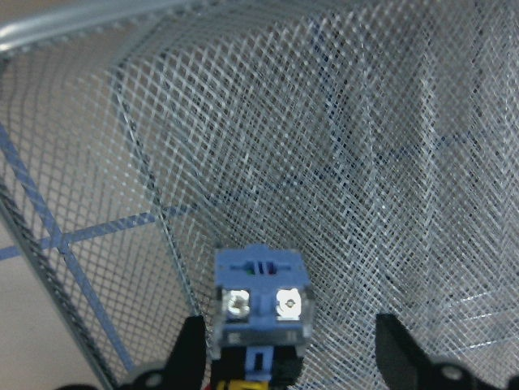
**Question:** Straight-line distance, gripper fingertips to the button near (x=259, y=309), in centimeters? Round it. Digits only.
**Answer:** 4

